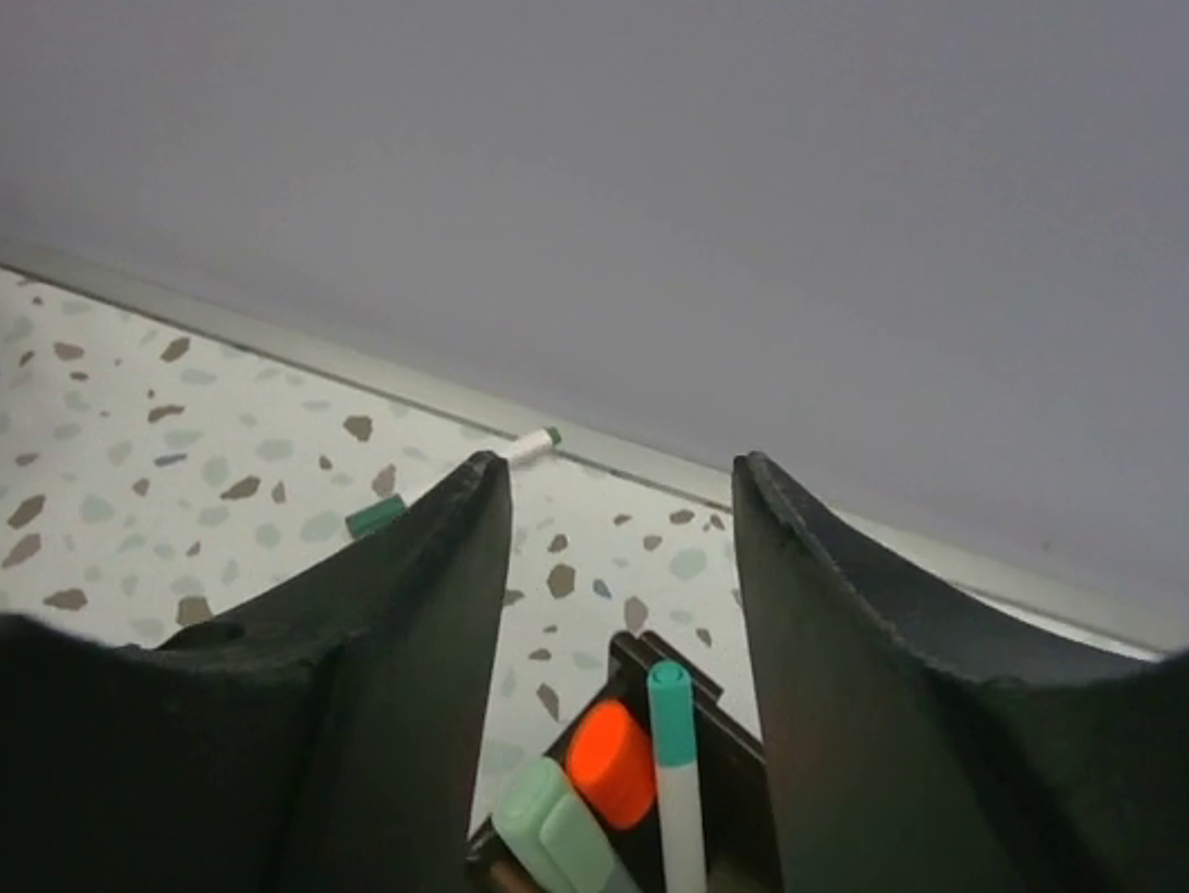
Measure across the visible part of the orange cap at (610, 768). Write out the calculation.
Real size ≈ 2.5 cm
Edge pixels: (582, 796), (646, 736)
Apparent size = √((646 − 582)² + (796 − 736)²) = 88 px
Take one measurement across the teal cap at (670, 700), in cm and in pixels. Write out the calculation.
Real size ≈ 3.3 cm
Edge pixels: (668, 660), (675, 765)
Apparent size = √((675 − 668)² + (765 − 660)²) = 105 px
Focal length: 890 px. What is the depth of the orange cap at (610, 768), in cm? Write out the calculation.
Depth = focal length × real size ÷ apparent size = 890 × 2.5 ÷ 88 = 25.3 cm
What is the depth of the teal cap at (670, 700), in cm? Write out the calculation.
Depth = focal length × real size ÷ apparent size = 890 × 3.3 ÷ 105 = 28.0 cm
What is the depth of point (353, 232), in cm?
46.8
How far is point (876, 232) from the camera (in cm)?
36.1
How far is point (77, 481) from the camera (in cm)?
46.3
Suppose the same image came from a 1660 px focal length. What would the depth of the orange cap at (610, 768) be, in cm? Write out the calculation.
Depth = focal length × real size ÷ apparent size = 1660 × 2.5 ÷ 88 = 47.2 cm
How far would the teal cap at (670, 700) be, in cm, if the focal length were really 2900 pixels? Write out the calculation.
Depth = focal length × real size ÷ apparent size = 2900 × 3.3 ÷ 105 = 91.1 cm
